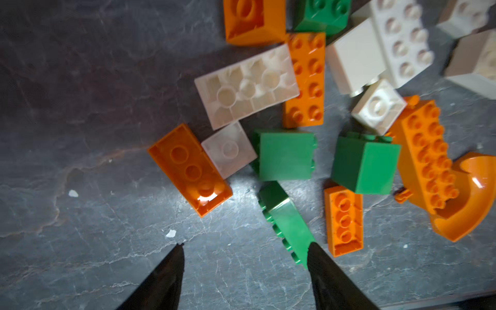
Is the gripper's horizontal pixel coordinate smaller or larger than the green lego brick located at [365, 157]'s, when x is measured from the right edge of the camera image?
larger
In a left-right flipped copy of this picture, which side would the green lego brick located at [365, 157] be on relative to the orange brick located at [178, 154], left or right?
left
